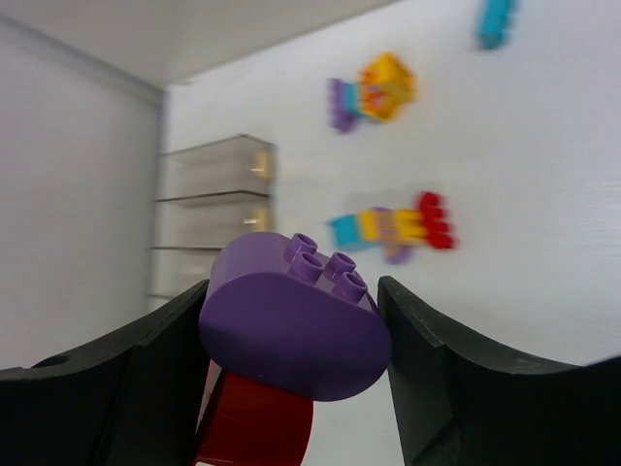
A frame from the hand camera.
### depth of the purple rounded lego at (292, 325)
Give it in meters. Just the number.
0.114

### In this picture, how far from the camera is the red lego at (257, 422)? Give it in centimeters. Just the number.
11.3

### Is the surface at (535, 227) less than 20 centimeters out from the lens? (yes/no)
No

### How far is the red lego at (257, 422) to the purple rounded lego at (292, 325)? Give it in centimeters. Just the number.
3.0

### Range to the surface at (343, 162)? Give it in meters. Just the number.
0.493

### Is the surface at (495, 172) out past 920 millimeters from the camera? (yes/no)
No

